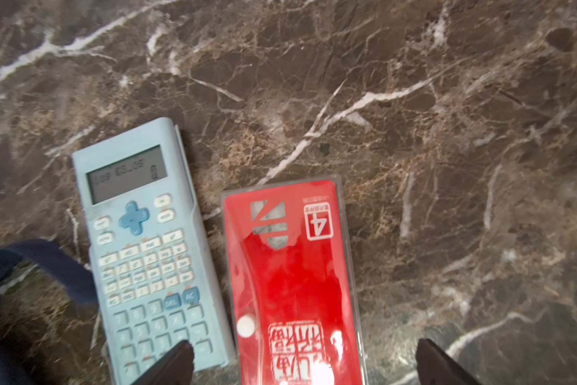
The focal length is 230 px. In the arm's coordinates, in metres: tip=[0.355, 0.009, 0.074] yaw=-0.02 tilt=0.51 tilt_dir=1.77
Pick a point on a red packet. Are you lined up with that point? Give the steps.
Red packet: pixel (289, 294)
Going straight down, the gripper lands at: (311, 289)
Error right in the picture ≈ -0.014 m
Error up in the picture ≈ -0.004 m
Picture right, in the arm's axes = (cos(yaw), sin(yaw)) = (cos(-0.02), sin(-0.02)) = (1.000, -0.020)
Picture up, in the arm's axes = (-sin(yaw), cos(yaw)) = (0.020, 1.000)
Move = error right × picture right + error up × picture up = -0.014 × (1.000, -0.020) + (-0.004) × (0.020, 1.000) = (-0.014, -0.004) m
Goal = tip + move = (0.355, 0.009) + (-0.014, -0.004) = (0.341, 0.005) m
Length of the move = √((-0.014)² + (-0.004)²) = 0.015 m
Lined up (within 0.02 m)? 0.015 < 0.02, so yes
